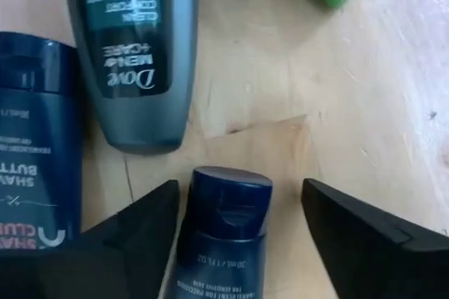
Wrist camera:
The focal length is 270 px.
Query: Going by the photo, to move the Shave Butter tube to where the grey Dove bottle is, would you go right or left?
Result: Right.
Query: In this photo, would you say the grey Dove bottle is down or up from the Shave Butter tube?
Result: Up.
